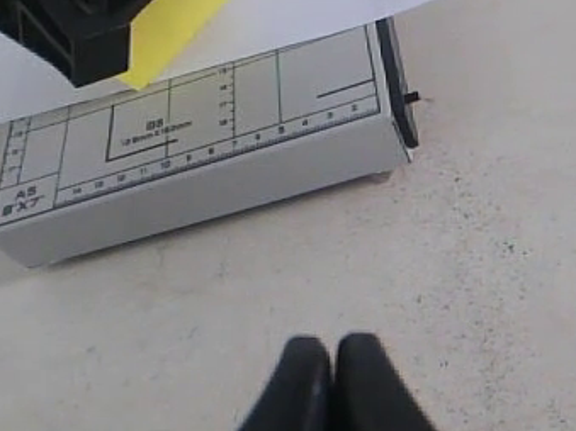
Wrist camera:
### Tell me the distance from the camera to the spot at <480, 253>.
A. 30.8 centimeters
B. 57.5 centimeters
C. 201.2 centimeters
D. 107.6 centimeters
A

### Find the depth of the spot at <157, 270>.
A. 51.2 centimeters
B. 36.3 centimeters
B

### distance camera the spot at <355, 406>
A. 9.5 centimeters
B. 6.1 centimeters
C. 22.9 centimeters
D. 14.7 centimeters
A

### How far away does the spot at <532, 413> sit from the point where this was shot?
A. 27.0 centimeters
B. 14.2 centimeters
A

